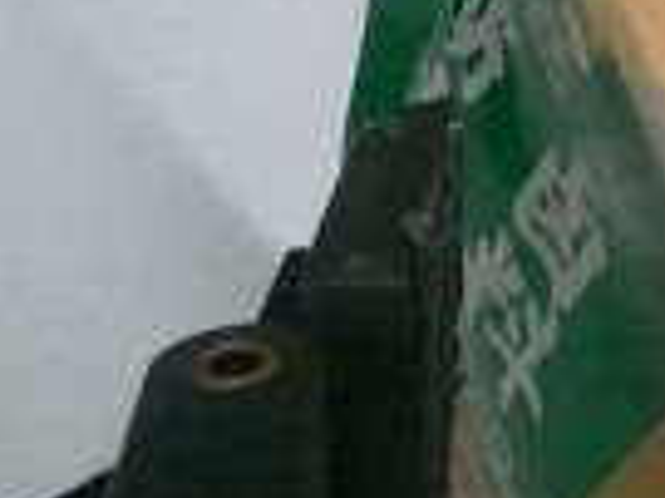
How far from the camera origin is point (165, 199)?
350 mm

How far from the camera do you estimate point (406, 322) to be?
2.98 inches

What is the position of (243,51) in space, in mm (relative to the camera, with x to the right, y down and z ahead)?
(-29, -67, 370)

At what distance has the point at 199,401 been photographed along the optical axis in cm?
6.9

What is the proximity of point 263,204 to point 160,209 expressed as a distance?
3.2 cm

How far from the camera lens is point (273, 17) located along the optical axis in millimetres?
375

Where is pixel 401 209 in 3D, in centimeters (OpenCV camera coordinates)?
(0.6, -0.3, 8.3)

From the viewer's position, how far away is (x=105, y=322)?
13.21 inches

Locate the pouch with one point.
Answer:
(568,278)

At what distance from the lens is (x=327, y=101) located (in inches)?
14.15

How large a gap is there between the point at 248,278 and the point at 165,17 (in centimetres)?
10.3

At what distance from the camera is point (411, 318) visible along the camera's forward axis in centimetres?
7.6

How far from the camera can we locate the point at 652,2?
38.7 cm
